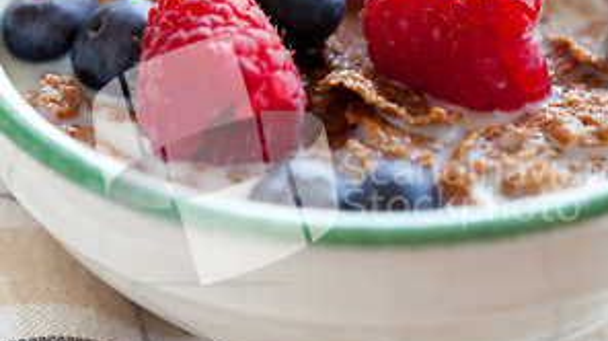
Tell me the distance from the viewpoint to the raspberry at (x=461, y=29). Report lengths in mm. Tell me briefly.
Around 178 mm.
How far away from the viewer does the spot at (x=335, y=109) sit in mm? Tell me briefly.
That's 181 mm.
Tell me if the spot at (x=426, y=21) is beyond 100 mm from the camera. Return a boolean.
true
Estimate the distance from the camera to the spot at (x=13, y=280). Report lengths in mm. Tell me briefly.
Approximately 190 mm.
Less than 70 mm from the camera: is that where the spot at (x=389, y=173) is? Return a boolean.
false
Estimate the real-world distance between the spot at (x=389, y=173) and the raspberry at (x=461, y=29). Report lengths in mm. Tell me briefly.
Close to 24 mm.
